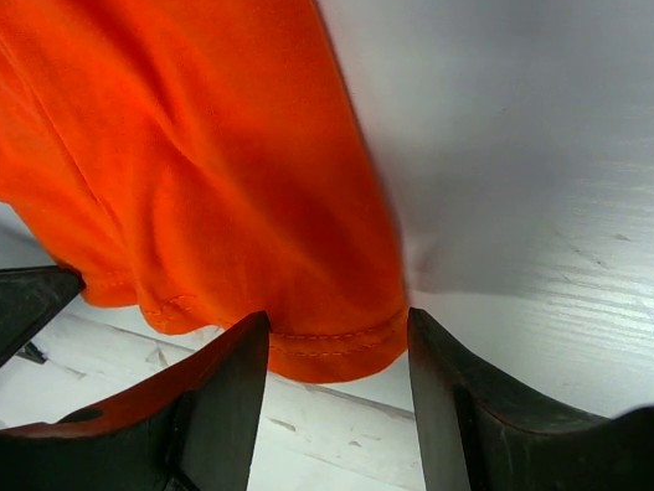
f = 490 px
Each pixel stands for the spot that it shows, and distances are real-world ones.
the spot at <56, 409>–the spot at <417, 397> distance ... 56.4 centimeters
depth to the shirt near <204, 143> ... 13.5 centimeters
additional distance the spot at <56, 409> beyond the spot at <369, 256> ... 42.0 centimeters
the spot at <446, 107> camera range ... 11.0 centimeters
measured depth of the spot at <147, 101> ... 13.8 centimeters
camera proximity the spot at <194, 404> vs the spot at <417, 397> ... the spot at <194, 404>
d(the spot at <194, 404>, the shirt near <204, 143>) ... 7.6 centimeters
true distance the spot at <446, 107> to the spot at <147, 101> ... 8.1 centimeters
